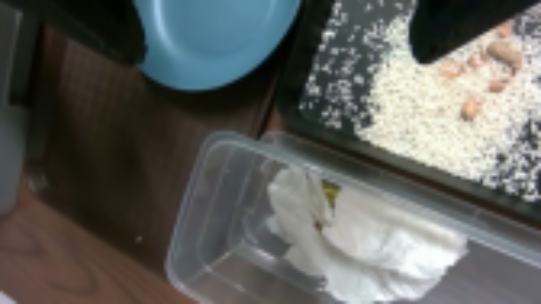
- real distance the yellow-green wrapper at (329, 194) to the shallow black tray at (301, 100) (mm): 101
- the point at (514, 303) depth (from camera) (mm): 250
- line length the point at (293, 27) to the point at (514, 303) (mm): 314
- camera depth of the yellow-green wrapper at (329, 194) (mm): 245
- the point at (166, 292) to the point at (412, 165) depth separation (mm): 113
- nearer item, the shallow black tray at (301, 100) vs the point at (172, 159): shallow black tray at (301, 100)
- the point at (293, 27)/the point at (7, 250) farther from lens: point at (7, 250)
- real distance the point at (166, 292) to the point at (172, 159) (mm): 169
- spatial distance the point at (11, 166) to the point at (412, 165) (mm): 507
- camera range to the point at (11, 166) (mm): 427
